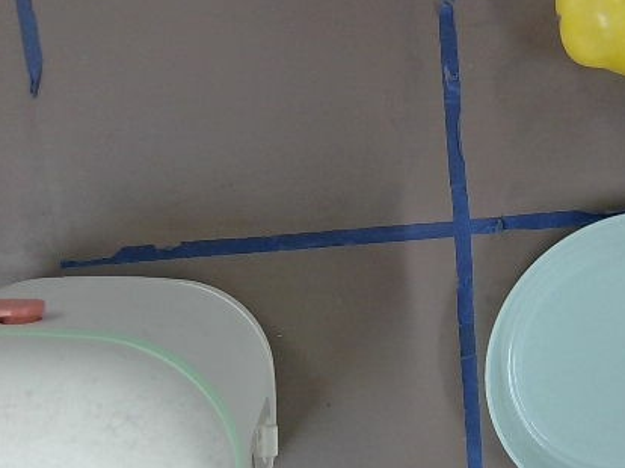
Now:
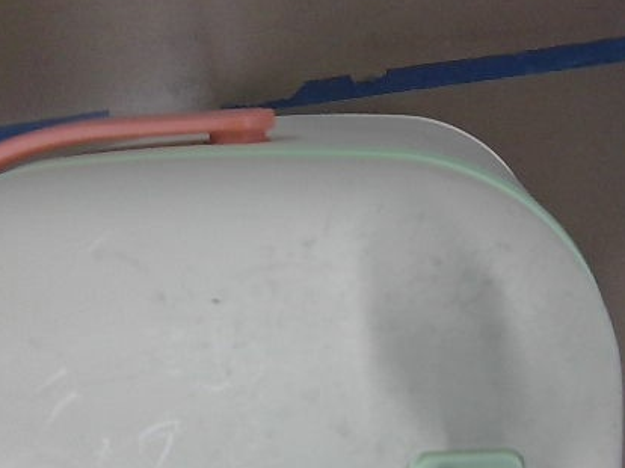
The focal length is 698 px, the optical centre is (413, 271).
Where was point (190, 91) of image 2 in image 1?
[38, 250]
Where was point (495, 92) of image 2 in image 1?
[257, 261]
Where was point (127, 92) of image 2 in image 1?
out of view
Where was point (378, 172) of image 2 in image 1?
[78, 354]
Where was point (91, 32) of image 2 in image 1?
out of view
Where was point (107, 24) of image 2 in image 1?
out of view
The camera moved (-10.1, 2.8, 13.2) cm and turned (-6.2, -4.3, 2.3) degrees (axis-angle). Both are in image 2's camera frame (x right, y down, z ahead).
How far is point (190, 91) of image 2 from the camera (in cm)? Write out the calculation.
Same point in image 1: (38, 250)
Lens distortion: small
Corrected for the turn = (38, 250) rotated by (6.2, 4.3, -2.3) degrees = (98, 190)
Shift in y = 190 - 91 = 99 px
Pixels from centre = 190 - 271 = -81 px
Depth = (focal length * move down - pixels from centre * move ahead) / shift = (698 * 2.8 - (-81) * 13.2) / 99 = (1954.4 - (-1069.2)) / 99 = 3023.6 / 99 = 30.5 cm
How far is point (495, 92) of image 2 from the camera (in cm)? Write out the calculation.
Same point in image 1: (257, 261)
Lens distortion: small
Corrected for the turn = (257, 261) rotated by (6.2, 4.3, -2.3) degrees = (309, 191)
Shift in x = 309 - 495 = -186 px
Pixels from centre = 309 - 413 = -104 px
Depth = (focal length * move right - pixels from centre * move ahead) / shift = (698 * (-10.1) - (-104) * 13.2) / (-186) = (-7049.8 - (-1372.8)) / (-186) = -5677 / (-186) = 30.5 cm
